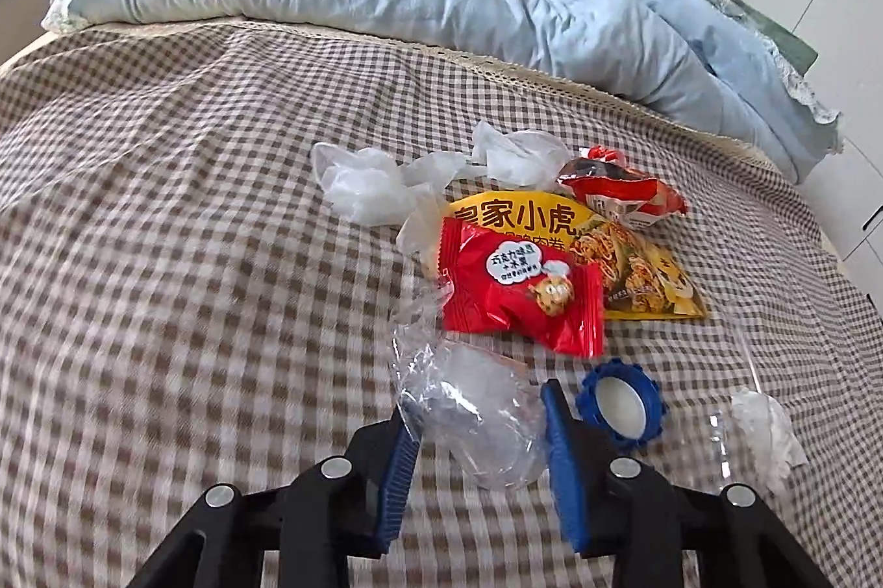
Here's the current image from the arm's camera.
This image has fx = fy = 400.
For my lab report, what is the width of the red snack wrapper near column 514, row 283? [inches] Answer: Approx. 1.9 in
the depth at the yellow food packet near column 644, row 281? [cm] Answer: Approx. 25.9 cm
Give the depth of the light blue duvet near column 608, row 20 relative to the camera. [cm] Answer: Approx. 37.6 cm
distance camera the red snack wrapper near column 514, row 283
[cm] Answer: Approx. 19.9 cm
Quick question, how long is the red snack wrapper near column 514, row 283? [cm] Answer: Approx. 8.6 cm
